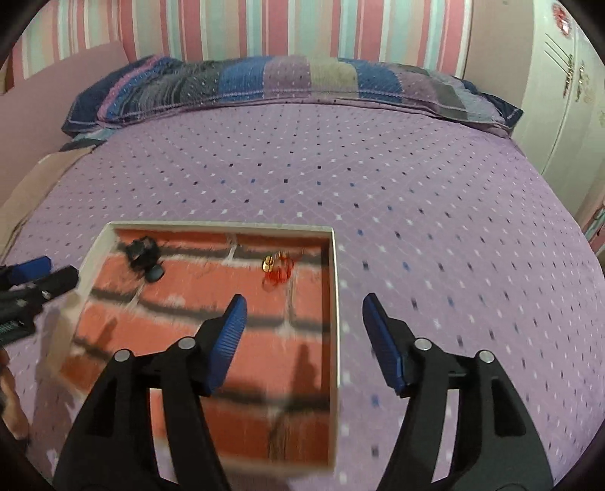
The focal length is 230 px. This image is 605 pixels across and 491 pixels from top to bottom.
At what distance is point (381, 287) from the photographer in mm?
249

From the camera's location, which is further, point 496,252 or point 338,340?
point 496,252

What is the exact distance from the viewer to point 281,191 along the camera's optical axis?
1.160ft

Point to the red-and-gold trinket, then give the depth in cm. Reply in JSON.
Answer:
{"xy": [278, 269], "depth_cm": 26.2}

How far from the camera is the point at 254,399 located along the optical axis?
0.17 meters

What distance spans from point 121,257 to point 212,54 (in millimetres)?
1426

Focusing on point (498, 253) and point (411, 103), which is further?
point (411, 103)

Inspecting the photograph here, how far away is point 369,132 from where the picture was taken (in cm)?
53.3

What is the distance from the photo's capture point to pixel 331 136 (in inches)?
19.72

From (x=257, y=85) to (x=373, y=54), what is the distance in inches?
34.08

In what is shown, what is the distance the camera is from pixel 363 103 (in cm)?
68.6

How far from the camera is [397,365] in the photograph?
6.7 centimetres

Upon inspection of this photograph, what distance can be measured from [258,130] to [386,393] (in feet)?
1.89

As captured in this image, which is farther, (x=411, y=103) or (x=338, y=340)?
(x=411, y=103)

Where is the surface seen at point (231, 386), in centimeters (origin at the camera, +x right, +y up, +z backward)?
(-6.4, -13.3, -17.5)

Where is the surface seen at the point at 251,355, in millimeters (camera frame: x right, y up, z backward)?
(-47, -108, -197)

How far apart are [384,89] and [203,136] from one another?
2.063 ft

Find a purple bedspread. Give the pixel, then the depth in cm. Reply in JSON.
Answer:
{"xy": [416, 181], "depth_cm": 38.8}

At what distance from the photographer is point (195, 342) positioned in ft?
0.24
